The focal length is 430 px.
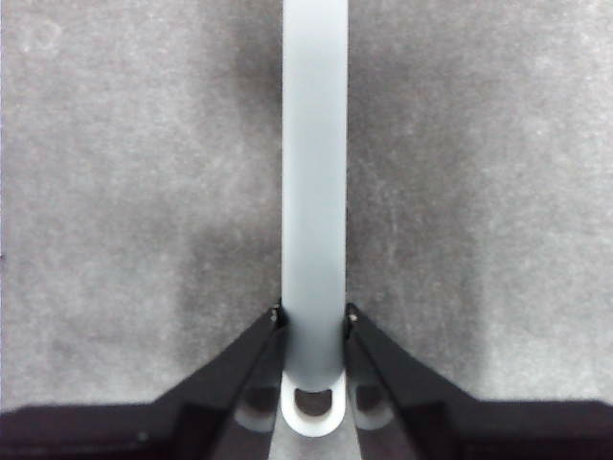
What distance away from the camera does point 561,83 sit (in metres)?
0.144

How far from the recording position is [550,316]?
0.135 meters

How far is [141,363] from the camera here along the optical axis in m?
0.133

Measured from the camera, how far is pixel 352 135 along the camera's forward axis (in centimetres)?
14.2

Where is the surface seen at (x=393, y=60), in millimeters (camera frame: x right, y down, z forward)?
(26, -56, 145)

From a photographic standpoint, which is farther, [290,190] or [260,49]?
[260,49]

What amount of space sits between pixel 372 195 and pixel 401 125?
0.025m

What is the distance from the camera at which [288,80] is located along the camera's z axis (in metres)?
0.113

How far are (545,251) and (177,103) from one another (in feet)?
0.417

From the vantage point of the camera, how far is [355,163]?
0.140 meters

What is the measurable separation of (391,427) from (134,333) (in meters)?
0.087

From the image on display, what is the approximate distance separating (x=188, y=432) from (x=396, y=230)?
0.307ft

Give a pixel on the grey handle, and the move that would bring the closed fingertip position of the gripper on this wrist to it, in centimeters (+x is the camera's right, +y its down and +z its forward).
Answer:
[315,172], offset (0.1, -4.2, -1.9)

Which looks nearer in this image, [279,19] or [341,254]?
[341,254]

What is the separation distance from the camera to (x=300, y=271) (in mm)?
116

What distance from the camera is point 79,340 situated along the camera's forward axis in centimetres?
13.4

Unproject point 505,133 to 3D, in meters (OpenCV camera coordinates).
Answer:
(0.062, -0.032, 0.142)
